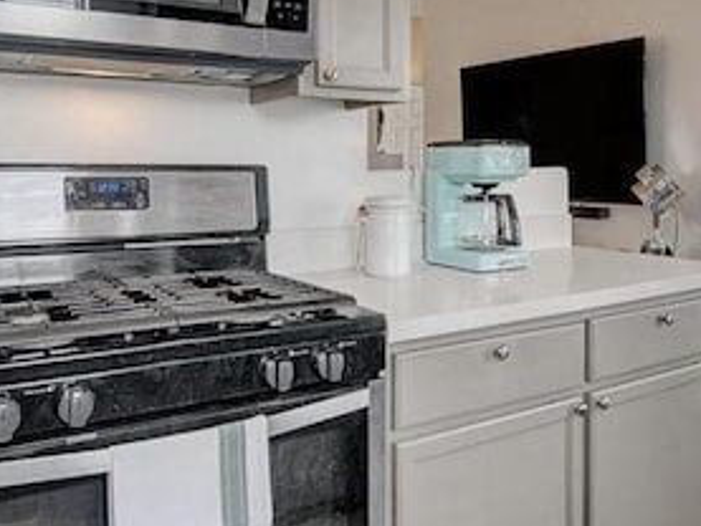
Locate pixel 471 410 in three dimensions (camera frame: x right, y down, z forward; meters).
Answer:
(0.27, 0.32, 1.72)

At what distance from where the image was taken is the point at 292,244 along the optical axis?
2166 millimetres

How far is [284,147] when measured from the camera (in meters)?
2.15

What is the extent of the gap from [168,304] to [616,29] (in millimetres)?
3992

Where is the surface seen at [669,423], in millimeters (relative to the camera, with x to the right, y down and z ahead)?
(865, 425, 2069)

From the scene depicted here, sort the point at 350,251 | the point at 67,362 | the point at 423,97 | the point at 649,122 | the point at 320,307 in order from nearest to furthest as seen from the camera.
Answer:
the point at 67,362 < the point at 320,307 < the point at 350,251 < the point at 649,122 < the point at 423,97

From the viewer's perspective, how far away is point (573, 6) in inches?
193

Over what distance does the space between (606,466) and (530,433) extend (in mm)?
285

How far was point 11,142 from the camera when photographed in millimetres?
1828

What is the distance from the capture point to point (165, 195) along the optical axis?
1928 mm

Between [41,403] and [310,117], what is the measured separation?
3.85ft

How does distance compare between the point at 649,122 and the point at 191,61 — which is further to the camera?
the point at 649,122

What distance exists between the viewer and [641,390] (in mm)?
1990

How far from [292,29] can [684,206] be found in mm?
3304

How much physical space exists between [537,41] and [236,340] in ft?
14.9

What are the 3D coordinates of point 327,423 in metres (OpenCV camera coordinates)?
(-0.04, 0.30, 1.52)

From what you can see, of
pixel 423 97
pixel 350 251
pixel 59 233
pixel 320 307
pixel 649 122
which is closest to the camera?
pixel 320 307

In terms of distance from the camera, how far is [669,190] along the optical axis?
4.06 meters

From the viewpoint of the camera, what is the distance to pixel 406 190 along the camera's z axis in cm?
236

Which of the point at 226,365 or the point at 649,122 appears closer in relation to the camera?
the point at 226,365

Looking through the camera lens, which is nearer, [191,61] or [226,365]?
[226,365]

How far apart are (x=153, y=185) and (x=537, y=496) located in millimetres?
1183

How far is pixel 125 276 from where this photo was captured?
1.85 metres
